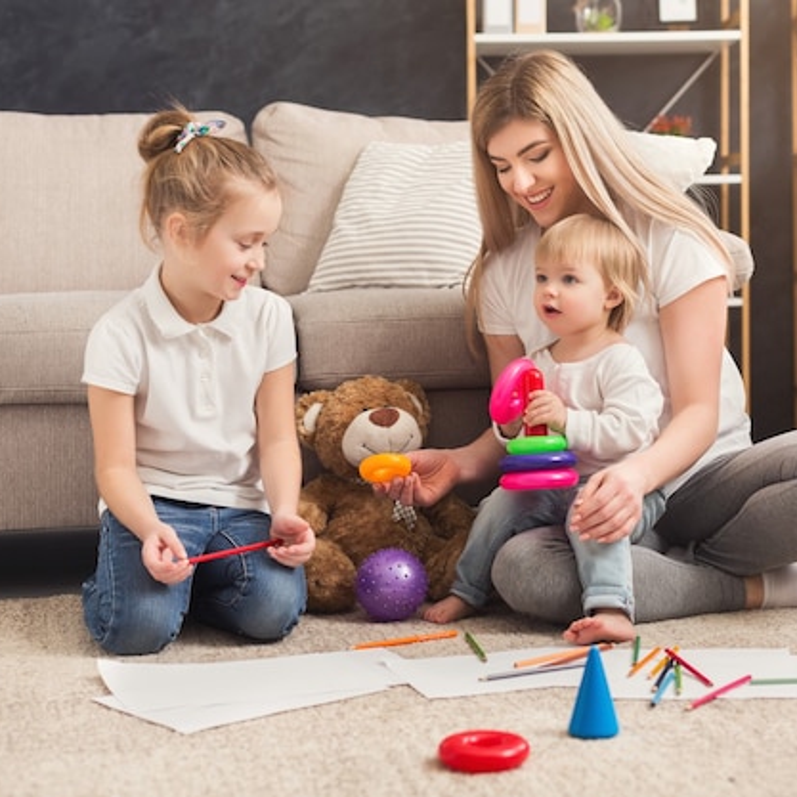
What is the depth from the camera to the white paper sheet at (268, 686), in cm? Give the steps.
Edge pixels: (95, 698), (393, 686)
Physical span parallel to the image plane ≈ 35.4 cm
Span in the image = sqrt((393 - 95)^2 + (698 - 686)^2) = 298 px
Focal length ≈ 1490 px
Distance = focal length * physical span / span in the image = 1490 * 35.4 / 298 = 177.0 cm
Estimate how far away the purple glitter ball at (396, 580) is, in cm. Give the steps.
Edge pixels: (391, 547), (391, 622)
Physical span parallel to the image plane ≈ 10.6 cm
Span in the image = 622 - 547 = 75 px
Distance = focal length * physical span / span in the image = 1490 * 10.6 / 75 = 210.6 cm
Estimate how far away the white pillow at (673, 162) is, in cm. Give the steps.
Edge pixels: (630, 138), (717, 146)
Physical span parallel to the image plane ≈ 17.5 cm
Span in the image = sqrt((717 - 630)^2 + (146 - 138)^2) = 87 px
Distance = focal length * physical span / span in the image = 1490 * 17.5 / 87 = 299.7 cm
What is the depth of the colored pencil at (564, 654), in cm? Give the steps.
Edge pixels: (513, 667), (613, 646)
Physical span parallel to the image plane ≈ 12.5 cm
Span in the image = sqrt((613 - 513)^2 + (667 - 646)^2) = 102 px
Distance = focal length * physical span / span in the image = 1490 * 12.5 / 102 = 182.6 cm
